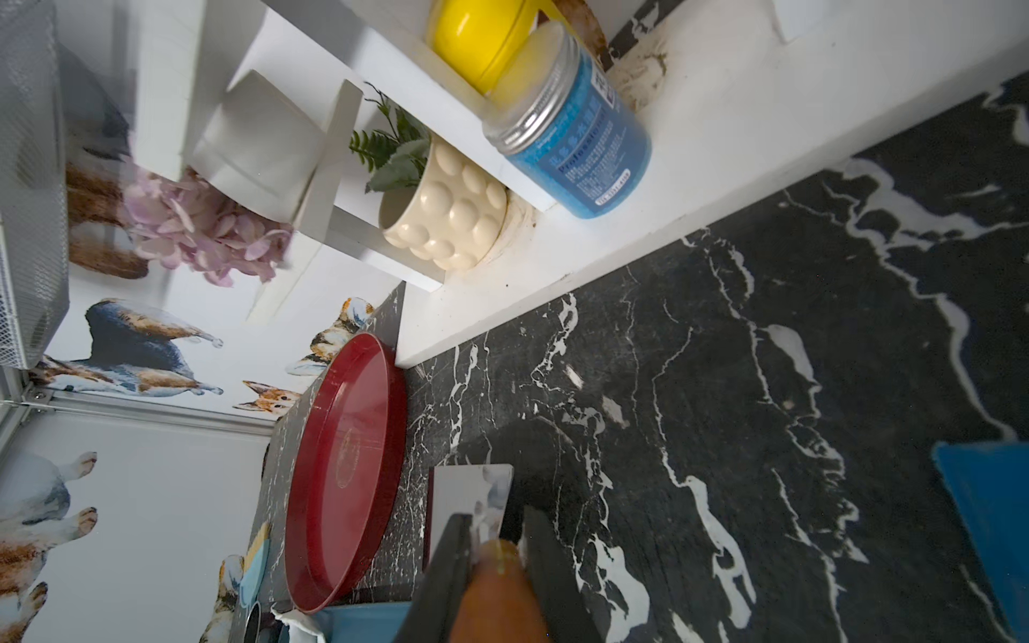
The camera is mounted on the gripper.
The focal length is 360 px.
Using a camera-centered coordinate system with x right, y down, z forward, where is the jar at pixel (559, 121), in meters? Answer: 0.031, -0.097, 0.183
